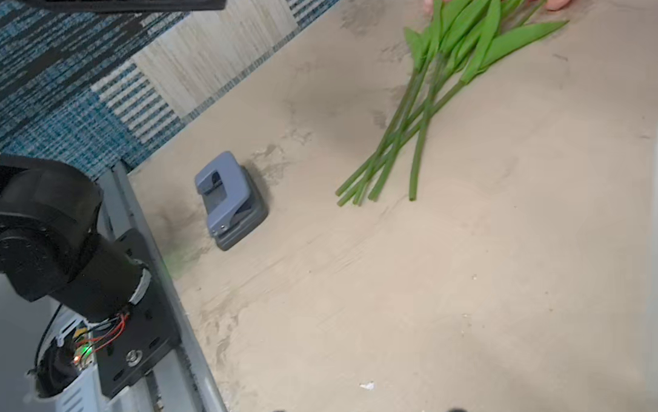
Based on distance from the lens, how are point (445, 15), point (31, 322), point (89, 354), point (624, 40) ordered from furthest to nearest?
point (31, 322) → point (445, 15) → point (89, 354) → point (624, 40)

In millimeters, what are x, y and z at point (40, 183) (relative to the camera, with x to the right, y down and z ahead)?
(-222, -16, 343)

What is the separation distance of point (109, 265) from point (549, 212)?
374 mm

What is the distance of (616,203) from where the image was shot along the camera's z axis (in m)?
0.252

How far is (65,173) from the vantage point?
360 mm

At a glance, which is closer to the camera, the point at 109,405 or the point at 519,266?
the point at 519,266

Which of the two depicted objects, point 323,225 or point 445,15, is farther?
point 445,15

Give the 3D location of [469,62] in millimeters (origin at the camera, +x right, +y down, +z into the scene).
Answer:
(145, -136, 404)

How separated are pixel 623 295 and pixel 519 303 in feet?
0.185

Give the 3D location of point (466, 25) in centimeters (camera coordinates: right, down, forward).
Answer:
(15.0, -18.1, 42.9)

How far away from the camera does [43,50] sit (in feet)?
1.948

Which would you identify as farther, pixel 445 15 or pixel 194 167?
pixel 194 167

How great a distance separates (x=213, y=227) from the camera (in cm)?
39.9

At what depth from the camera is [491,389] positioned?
0.222 meters

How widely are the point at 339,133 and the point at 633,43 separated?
0.932 feet

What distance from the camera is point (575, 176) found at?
278 mm

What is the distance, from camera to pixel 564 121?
1.030ft

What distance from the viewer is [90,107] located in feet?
2.113

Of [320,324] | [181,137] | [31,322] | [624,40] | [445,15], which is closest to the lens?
[320,324]

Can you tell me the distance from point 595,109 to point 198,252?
384 millimetres

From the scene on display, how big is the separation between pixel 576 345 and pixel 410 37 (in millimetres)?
379

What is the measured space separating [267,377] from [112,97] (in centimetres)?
52.4

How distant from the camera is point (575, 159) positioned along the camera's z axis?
28.8 cm
